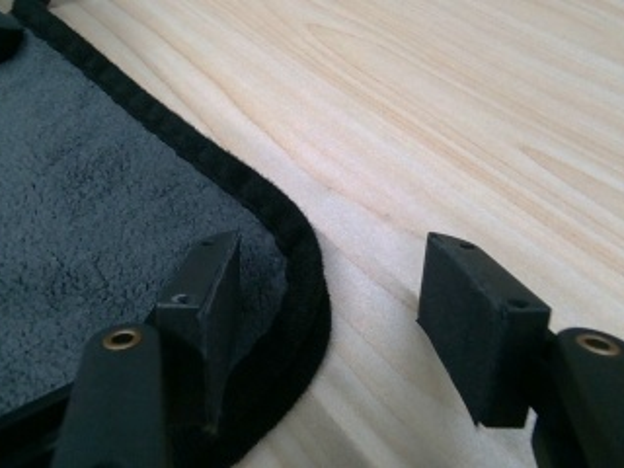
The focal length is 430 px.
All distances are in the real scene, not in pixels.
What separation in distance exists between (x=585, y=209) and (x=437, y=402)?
0.247 feet

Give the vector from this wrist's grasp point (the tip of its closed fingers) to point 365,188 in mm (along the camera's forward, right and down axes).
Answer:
(22, 14, -21)

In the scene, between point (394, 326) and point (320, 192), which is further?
point (320, 192)

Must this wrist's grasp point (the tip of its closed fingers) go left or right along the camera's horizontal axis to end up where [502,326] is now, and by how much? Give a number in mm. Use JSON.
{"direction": "right", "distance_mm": 26}

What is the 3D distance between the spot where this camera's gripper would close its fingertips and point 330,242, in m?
0.012

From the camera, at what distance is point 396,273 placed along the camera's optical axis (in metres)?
0.118

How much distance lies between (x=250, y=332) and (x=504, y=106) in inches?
4.78

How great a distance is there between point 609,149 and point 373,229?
0.084 metres

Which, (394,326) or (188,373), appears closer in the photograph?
(188,373)

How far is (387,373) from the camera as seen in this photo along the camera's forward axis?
0.343ft

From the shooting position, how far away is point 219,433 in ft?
0.264

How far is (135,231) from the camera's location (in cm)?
10.6

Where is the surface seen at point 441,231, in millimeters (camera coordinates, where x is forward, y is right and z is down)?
(126, 38, -1)

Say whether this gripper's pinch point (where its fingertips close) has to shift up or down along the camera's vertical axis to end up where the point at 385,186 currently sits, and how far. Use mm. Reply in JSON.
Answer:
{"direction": "up", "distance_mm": 21}

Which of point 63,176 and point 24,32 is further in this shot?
point 24,32

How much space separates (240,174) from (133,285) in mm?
47

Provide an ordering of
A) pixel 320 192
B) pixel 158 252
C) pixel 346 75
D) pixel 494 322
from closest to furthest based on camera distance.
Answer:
pixel 494 322
pixel 158 252
pixel 320 192
pixel 346 75

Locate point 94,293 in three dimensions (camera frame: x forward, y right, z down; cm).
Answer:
(9.4, -5.0, 1.4)

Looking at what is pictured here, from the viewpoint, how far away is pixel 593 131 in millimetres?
146

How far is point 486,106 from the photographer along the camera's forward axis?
6.02 inches

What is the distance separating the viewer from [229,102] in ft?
0.512

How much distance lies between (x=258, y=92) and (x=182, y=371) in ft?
0.387

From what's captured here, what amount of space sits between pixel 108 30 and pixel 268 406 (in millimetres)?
175

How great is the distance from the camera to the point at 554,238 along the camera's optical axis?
0.124 meters

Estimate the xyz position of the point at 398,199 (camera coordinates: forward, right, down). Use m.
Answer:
(0.132, 0.026, -0.010)

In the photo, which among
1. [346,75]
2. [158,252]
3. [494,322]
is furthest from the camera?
[346,75]

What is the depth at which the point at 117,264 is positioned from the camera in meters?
0.098
